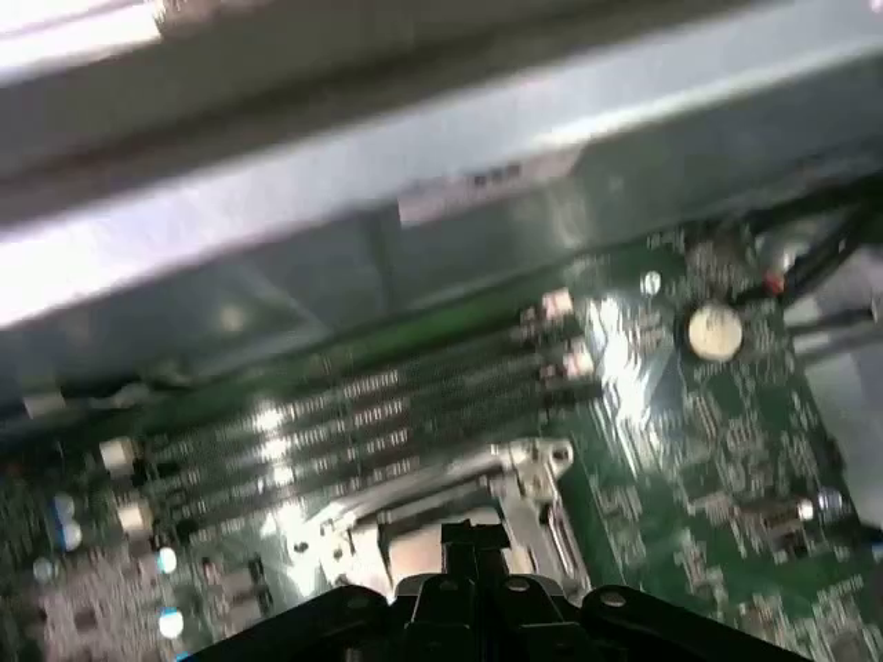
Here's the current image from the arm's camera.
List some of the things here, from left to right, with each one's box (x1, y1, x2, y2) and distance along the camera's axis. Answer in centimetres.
green motherboard: [0, 229, 883, 662], 19.5 cm
black cable: [745, 172, 883, 236], 22.1 cm

